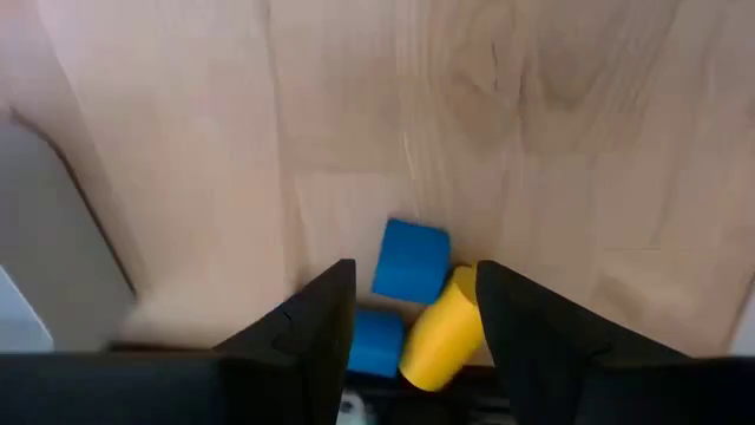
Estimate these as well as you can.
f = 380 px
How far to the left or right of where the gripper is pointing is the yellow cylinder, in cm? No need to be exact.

2 centimeters right.

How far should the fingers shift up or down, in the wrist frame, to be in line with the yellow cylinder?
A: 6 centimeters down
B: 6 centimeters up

A: 6 centimeters down

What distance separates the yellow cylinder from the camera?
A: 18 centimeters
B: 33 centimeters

A: 18 centimeters

